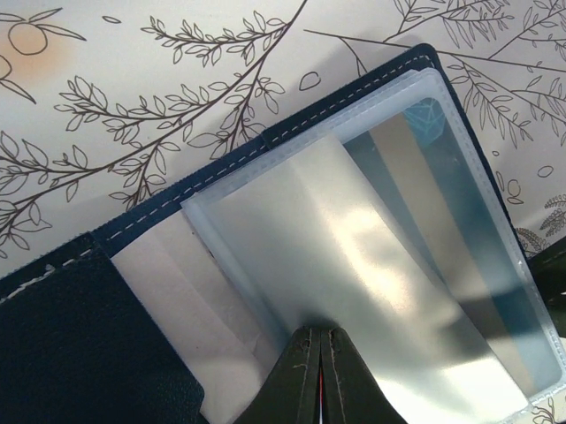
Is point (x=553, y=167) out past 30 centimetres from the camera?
no

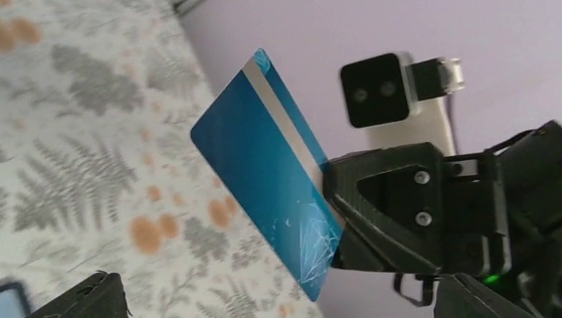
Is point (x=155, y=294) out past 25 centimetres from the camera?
yes

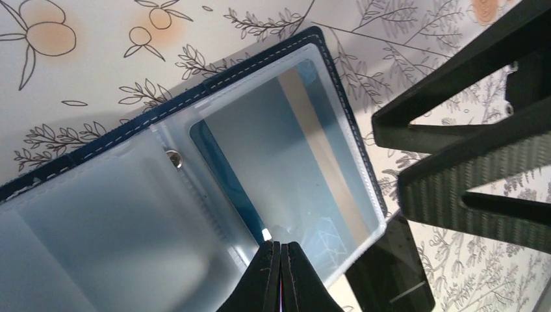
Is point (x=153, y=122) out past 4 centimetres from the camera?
yes

